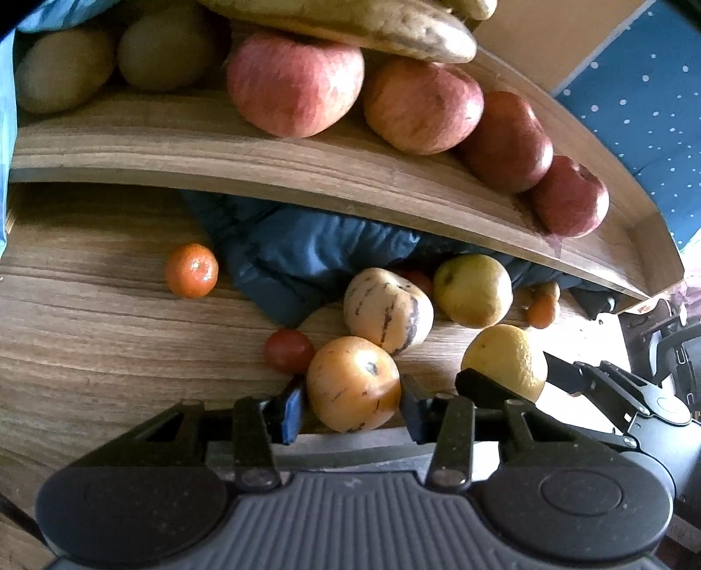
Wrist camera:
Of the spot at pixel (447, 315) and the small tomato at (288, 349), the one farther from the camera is the spot at pixel (447, 315).
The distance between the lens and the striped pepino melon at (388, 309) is 16.1 centimetres.
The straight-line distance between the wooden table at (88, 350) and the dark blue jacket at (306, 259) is 13.3 centimetres.
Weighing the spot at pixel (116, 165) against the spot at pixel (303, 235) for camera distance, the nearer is the spot at pixel (116, 165).
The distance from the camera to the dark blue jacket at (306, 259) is 16.7 centimetres.
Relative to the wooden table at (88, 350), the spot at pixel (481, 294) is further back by 6.6 centimetres.
